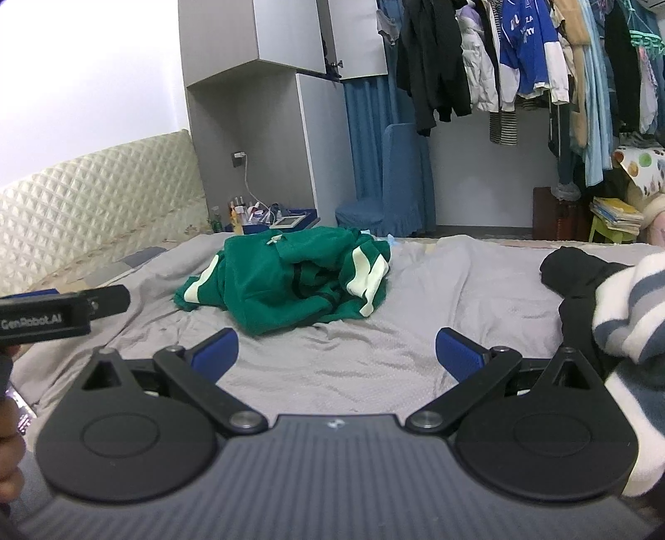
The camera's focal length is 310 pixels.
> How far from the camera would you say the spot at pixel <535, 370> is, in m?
About 0.073 m.
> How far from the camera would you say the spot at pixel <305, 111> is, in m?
About 1.504 m.
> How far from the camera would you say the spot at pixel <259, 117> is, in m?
About 1.570 m.
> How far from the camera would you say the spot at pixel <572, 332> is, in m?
About 0.333 m.
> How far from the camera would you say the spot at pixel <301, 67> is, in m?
About 1.417 m.
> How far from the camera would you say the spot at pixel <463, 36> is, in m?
About 1.261 m.
